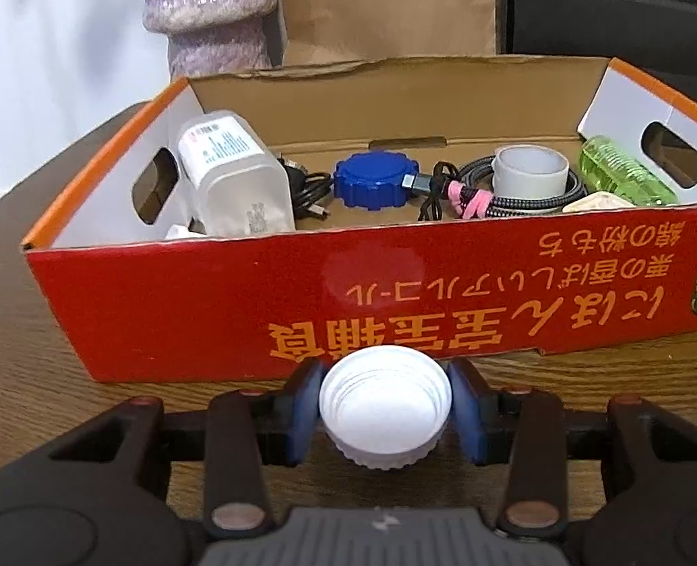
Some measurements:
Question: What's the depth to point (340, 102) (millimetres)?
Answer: 350 millimetres.

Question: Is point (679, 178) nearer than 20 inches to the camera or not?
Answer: Yes.

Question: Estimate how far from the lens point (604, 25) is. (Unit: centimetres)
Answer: 32.0 centimetres.

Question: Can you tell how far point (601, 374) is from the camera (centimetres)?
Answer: 18.2 centimetres.

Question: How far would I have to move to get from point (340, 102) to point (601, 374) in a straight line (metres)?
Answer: 0.262 metres.

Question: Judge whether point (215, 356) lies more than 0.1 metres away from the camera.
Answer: Yes.

